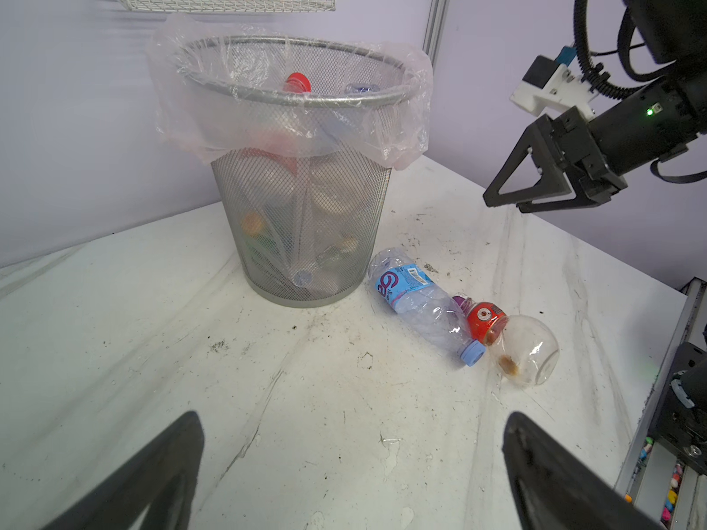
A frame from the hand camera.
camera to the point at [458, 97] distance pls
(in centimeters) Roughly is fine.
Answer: 80cm
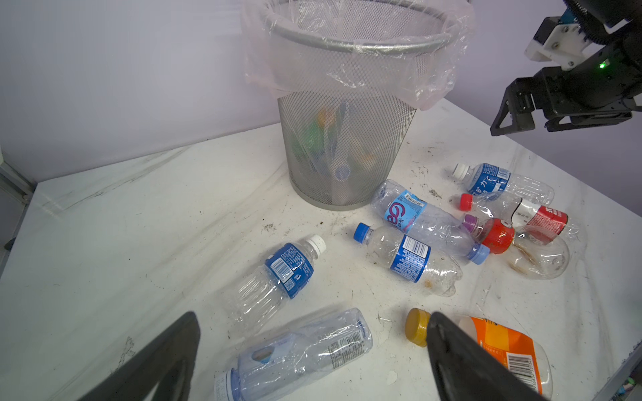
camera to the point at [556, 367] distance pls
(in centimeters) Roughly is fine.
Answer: 30cm
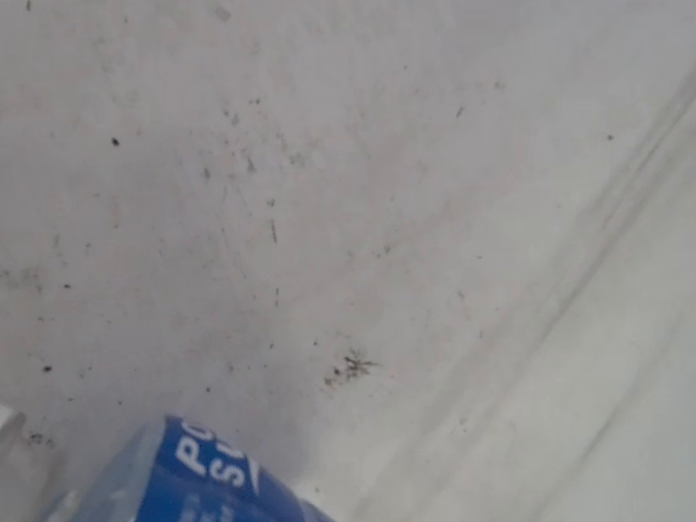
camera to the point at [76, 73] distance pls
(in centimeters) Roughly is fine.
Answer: 12cm
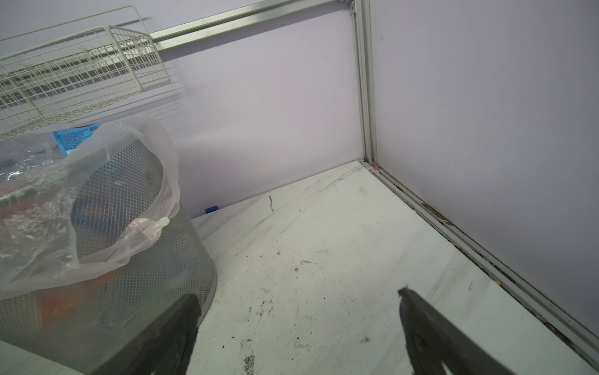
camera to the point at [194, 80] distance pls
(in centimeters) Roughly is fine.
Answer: 48cm
